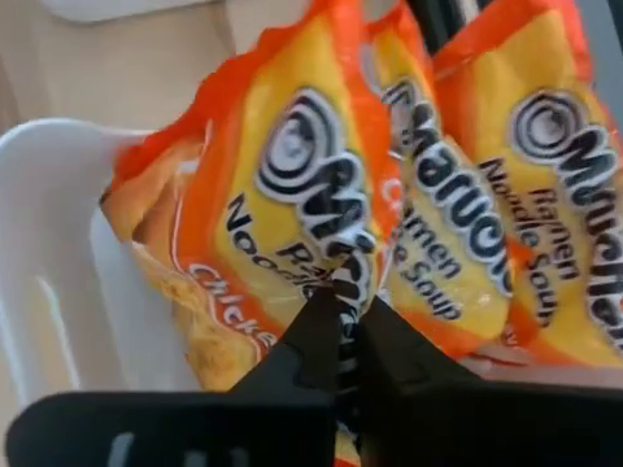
Input: Which is closest to the camera between the orange Maruchan packet at column 261, row 222 and the surface at column 301, row 374?
(1) the surface at column 301, row 374
(2) the orange Maruchan packet at column 261, row 222
Output: (1)
Input: nearer the camera? the surface at column 194, row 171 or the surface at column 125, row 123
(1) the surface at column 125, row 123
(2) the surface at column 194, row 171
Output: (2)
Input: Which one's nearer, the surface at column 113, row 31 or the surface at column 448, row 262?
(1) the surface at column 113, row 31
(2) the surface at column 448, row 262
Output: (2)
